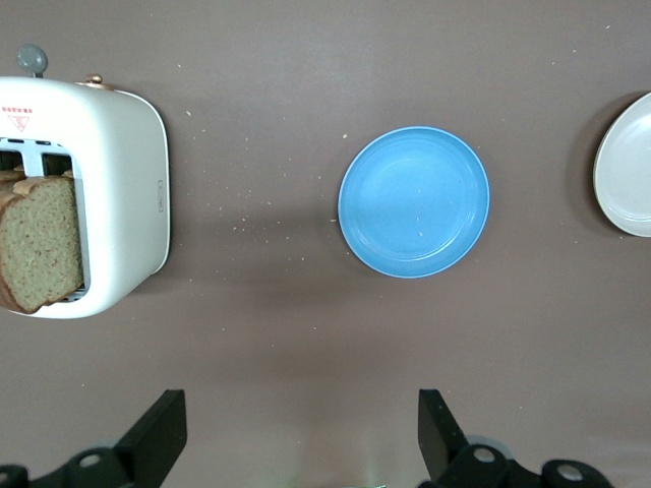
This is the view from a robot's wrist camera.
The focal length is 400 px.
1. camera to the spot at pixel 245,225 distance pls
A) 252 mm B) 529 mm
B
2. Check which of the spot at pixel 171,228 and the spot at pixel 496,397 is farther from the camera.
A) the spot at pixel 496,397 B) the spot at pixel 171,228
A
3. How far off is the spot at pixel 61,430 from whoever took this picture?
A) 418 mm B) 604 mm
B
4. Find the distance between the spot at pixel 635,327 and the camera.
A) 606 mm B) 2289 mm C) 312 mm D) 1178 mm
A
5. Say whether the spot at pixel 563,469 is located less than 40 mm from the camera that shot this.
A) Yes B) No
B
6. distance from camera to the spot at pixel 91,121?
A) 338 mm B) 601 mm
A
